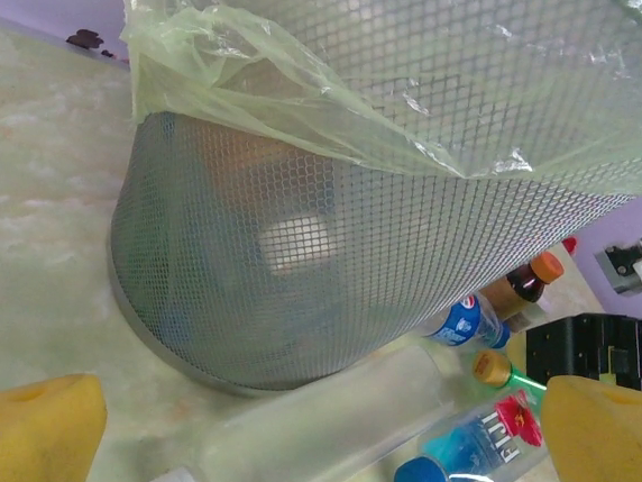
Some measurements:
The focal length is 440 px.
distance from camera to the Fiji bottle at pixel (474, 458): 299 mm
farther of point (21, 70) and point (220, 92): point (21, 70)
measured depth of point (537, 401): 375 mm
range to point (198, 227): 201 mm
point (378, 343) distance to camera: 257 mm
